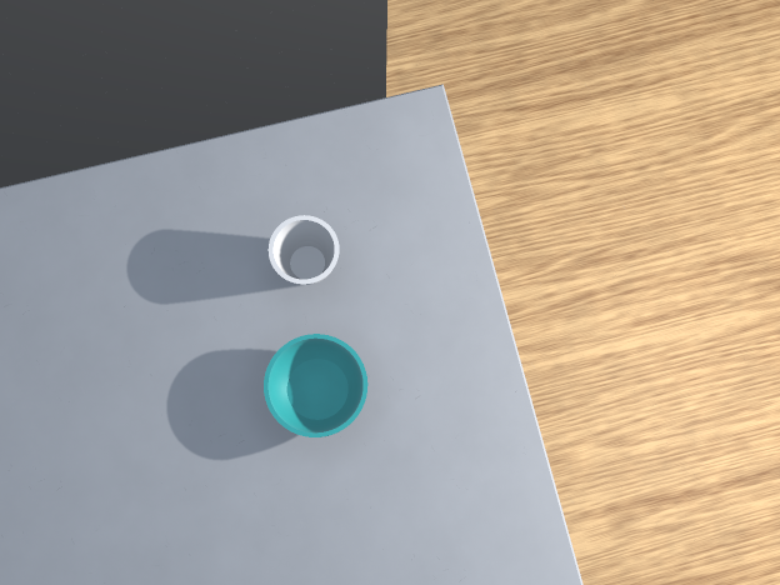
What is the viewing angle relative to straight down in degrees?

12

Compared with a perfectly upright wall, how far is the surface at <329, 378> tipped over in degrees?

90

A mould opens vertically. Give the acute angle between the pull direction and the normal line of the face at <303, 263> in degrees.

0

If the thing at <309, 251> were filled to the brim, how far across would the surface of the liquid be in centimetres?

5.4

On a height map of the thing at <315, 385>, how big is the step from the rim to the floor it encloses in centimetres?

2.9

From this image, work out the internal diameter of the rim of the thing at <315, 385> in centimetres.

8.4

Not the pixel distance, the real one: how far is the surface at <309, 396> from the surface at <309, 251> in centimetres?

13.7

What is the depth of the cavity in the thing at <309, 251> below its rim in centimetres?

5.2

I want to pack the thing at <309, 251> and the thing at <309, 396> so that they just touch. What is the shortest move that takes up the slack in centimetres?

4.4

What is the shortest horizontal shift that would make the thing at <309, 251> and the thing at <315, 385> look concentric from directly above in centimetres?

11.9

